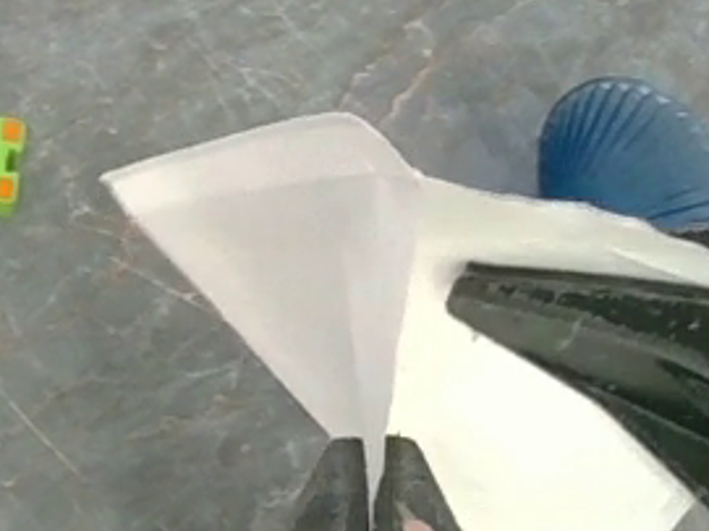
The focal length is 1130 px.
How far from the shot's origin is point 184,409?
1.546 ft

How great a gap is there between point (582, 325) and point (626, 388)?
19 millimetres

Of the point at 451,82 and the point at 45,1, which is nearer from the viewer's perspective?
the point at 45,1

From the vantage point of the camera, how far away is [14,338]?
0.456 m

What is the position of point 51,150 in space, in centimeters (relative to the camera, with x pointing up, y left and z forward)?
(4.8, 12.8, 48.4)

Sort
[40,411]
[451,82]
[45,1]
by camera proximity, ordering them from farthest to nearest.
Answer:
[451,82], [45,1], [40,411]

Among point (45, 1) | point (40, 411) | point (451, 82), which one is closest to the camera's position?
point (40, 411)

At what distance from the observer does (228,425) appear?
1.560 ft

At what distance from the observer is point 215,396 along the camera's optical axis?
0.477 m

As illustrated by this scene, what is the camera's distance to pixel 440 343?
16.6 centimetres

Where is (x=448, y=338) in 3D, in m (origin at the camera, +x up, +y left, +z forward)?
(-0.011, -0.014, 0.167)

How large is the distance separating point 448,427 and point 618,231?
4.1cm

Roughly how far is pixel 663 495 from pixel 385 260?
0.069m

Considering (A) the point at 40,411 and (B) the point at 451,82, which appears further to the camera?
(B) the point at 451,82

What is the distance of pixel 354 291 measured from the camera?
0.151m

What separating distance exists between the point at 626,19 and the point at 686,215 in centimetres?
15.6

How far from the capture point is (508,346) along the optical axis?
0.168 metres

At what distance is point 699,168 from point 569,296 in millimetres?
376

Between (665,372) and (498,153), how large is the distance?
0.415 meters

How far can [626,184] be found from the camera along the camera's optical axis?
513 millimetres

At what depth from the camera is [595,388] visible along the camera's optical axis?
0.168m

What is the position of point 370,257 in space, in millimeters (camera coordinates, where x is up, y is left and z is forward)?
(1, -2, 151)

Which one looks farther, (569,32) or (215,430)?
(569,32)
